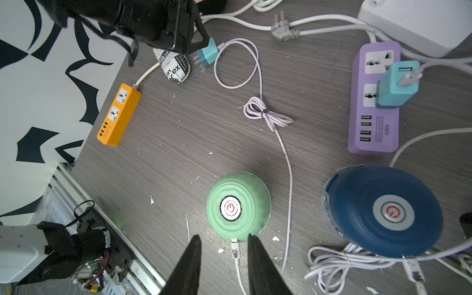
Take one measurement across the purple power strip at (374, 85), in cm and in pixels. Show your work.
True size ≈ 16.0 cm
Endpoints: (372, 155), (376, 43)
Size in pixels = √((376 − 372)² + (155 − 43)²) = 112 px
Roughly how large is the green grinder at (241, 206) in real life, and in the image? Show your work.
True size ≈ 8.5 cm
Endpoints: (206, 206), (271, 206)
Size in pixels = 271 − 206 = 65 px
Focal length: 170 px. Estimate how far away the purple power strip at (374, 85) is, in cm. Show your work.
Distance = focal length × true size ÷ size in pixels = 170 × 16.0 ÷ 112 = 24.3 cm
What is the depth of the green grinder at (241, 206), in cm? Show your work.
Distance = focal length × true size ÷ size in pixels = 170 × 8.5 ÷ 65 = 22.2 cm
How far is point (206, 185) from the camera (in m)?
0.348
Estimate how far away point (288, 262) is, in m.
0.271
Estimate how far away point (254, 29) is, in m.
0.368
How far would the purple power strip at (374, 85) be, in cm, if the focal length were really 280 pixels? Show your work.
Distance = focal length × true size ÷ size in pixels = 280 × 16.0 ÷ 112 = 40.0 cm
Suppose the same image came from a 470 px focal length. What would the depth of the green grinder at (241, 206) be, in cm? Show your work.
Distance = focal length × true size ÷ size in pixels = 470 × 8.5 ÷ 65 = 61.5 cm
